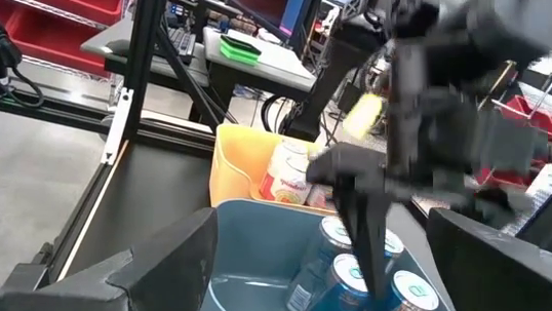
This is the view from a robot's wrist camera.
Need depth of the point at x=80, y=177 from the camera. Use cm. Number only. 196.3
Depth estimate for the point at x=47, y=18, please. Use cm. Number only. 230.8
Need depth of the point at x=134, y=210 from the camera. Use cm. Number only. 52.0
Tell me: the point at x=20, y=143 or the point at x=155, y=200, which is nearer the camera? point at x=155, y=200
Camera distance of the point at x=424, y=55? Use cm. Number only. 25.7
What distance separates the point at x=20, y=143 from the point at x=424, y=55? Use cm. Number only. 244.7
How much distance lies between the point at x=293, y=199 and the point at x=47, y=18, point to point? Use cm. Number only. 254.6
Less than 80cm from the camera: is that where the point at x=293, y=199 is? Yes
